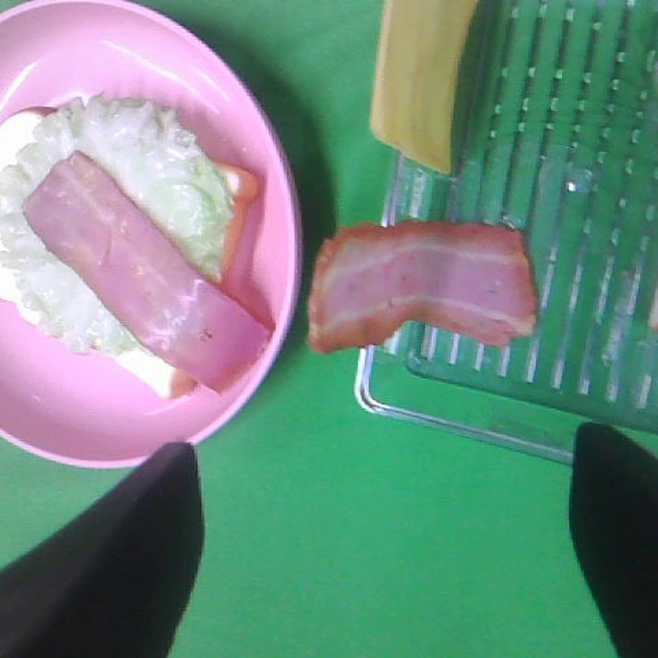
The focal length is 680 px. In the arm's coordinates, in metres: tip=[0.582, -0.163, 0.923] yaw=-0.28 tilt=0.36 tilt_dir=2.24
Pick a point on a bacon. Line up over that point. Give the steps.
Bacon: pixel (457, 277)
Going straight down, the gripper lands at: (484, 316)
Offset right in the picture ≈ -0.013 m
Offset up in the picture ≈ 0.016 m
Picture right, in the arm's axes = (cos(yaw), sin(yaw)) = (cos(-0.28), sin(-0.28)) = (0.961, -0.276)
Picture up, in the arm's axes = (-sin(yaw), cos(yaw)) = (0.276, 0.961)
Move = offset right × picture right + offset up × picture up = -0.013 × (0.961, -0.276) + 0.016 × (0.276, 0.961) = (-0.008, 0.019) m
New position = tip + move = (0.582, -0.163) + (-0.008, 0.019) = (0.574, -0.144) m
Length of the move = √((-0.008)² + 0.019²) = 0.021 m
Lined up before moving (within 0.02 m)? 0.021 ≥ 0.02, so no
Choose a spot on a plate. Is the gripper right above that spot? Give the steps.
Plate: pixel (69, 407)
Going straight down, the gripper lands at: (484, 316)
Offset right in the picture ≈ -0.200 m
Offset up in the picture ≈ -0.056 m
Picture right, in the arm's axes = (cos(yaw), sin(yaw)) = (cos(-0.28), sin(-0.28)) = (0.961, -0.276)
Picture up, in the arm's axes = (-sin(yaw), cos(yaw)) = (0.276, 0.961)
Move = offset right × picture right + offset up × picture up = -0.200 × (0.961, -0.276) + (-0.056) × (0.276, 0.961) = (-0.208, 0.001) m
New position = tip + move = (0.582, -0.163) + (-0.208, 0.001) = (0.374, -0.162) m
Length of the move = √((-0.208)² + 0.001²) = 0.208 m
Lined up (within 0.02 m)? 0.208 ≥ 0.02, so no
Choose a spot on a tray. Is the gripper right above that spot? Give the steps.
Tray: pixel (581, 88)
Going straight down, the gripper lands at: (484, 316)
Offset right in the picture ≈ 0.033 m
Offset up in the picture ≈ 0.094 m
Picture right, in the arm's axes = (cos(yaw), sin(yaw)) = (cos(-0.28), sin(-0.28)) = (0.961, -0.276)
Picture up, in the arm's axes = (-sin(yaw), cos(yaw)) = (0.276, 0.961)
Move = offset right × picture right + offset up × picture up = 0.033 × (0.961, -0.276) + 0.094 × (0.276, 0.961) = (0.058, 0.081) m
New position = tip + move = (0.582, -0.163) + (0.058, 0.081) = (0.640, -0.082) m
Length of the move = √(0.058² + 0.081²) = 0.100 m
Lined up (within 0.02 m)? 0.100 ≥ 0.02, so no
